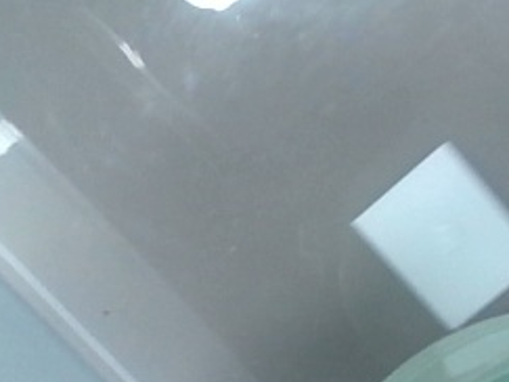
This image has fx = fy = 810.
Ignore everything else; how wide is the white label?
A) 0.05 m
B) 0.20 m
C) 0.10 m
A
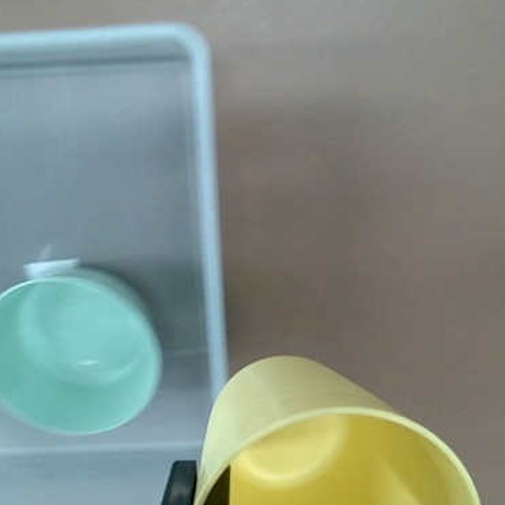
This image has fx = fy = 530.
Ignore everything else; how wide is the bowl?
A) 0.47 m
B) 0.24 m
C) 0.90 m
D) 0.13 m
D
